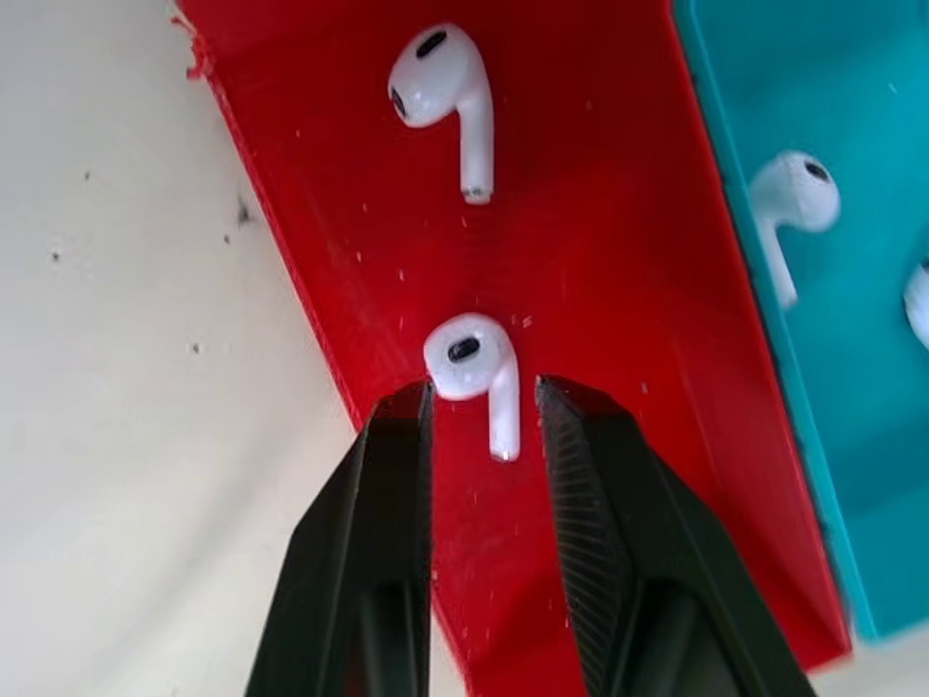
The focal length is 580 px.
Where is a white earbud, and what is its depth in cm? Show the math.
Pixel: (469, 355)
Endpoints: (453, 320), (514, 459)
Size in the image = √((514 - 453)² + (459 - 320)²) = 152 px
Physical size ≈ 3.6 cm
Depth = focal length · physical size / size in the image = 580 · 3.6 / 152 = 13.7 cm
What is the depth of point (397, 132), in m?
0.126
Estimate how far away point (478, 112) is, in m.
0.121
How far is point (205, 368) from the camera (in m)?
0.129
